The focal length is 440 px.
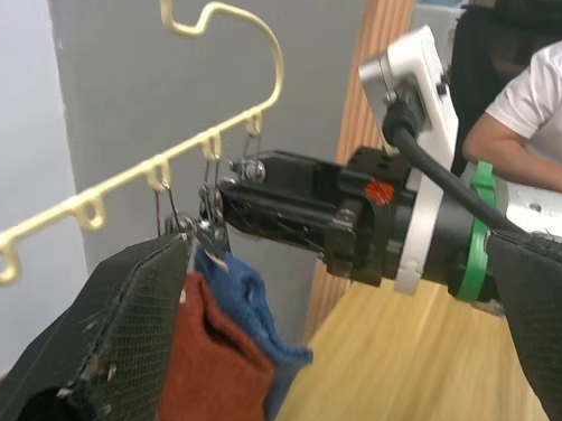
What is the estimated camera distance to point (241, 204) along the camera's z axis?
0.637 feet

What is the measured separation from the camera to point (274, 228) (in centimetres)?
19.5

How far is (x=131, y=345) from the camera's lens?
0.232 ft

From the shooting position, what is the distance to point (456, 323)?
0.470m

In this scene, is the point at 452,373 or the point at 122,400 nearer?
the point at 122,400

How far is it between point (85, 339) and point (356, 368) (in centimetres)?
38.0

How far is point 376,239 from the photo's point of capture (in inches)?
7.36

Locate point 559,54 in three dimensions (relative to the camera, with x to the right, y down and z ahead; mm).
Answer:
(570, -321, 862)

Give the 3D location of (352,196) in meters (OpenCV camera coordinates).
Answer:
(0.030, -0.006, 0.190)

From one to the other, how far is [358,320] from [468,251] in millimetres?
304

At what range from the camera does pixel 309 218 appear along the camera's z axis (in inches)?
7.29

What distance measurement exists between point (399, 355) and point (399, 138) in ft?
1.078

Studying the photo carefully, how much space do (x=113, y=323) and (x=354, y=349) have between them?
15.45 inches

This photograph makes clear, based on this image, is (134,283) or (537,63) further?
(537,63)

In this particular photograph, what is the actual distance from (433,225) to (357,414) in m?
0.250

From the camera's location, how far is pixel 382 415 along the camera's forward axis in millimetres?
367

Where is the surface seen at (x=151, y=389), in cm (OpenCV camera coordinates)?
(-2.3, 3.2, 7.9)

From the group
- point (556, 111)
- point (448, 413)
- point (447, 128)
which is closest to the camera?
point (447, 128)

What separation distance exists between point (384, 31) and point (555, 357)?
0.382 metres

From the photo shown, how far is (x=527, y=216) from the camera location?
0.642 ft

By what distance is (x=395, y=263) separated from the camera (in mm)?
188

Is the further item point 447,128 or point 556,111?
point 556,111

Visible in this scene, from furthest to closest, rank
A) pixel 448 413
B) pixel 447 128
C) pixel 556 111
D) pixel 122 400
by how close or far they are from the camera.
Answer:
pixel 556 111 → pixel 448 413 → pixel 447 128 → pixel 122 400
